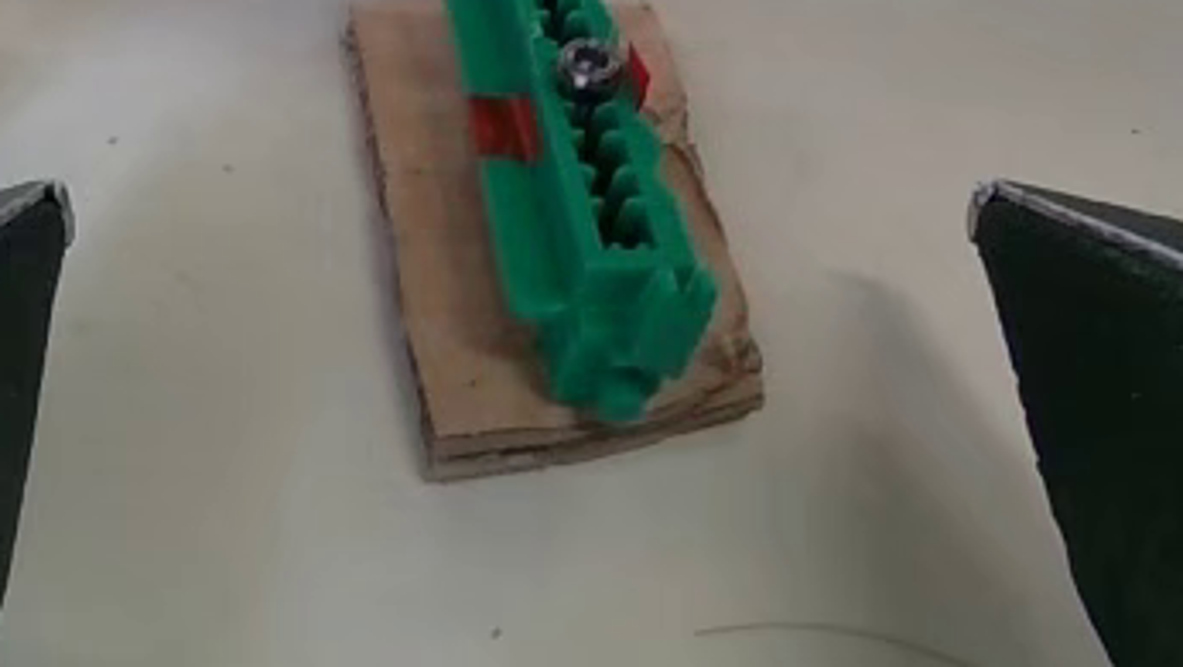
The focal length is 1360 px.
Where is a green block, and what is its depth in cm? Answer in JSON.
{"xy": [600, 268], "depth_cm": 9.3}
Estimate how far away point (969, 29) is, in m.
0.141
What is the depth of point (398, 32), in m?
0.126
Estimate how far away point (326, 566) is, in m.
0.094
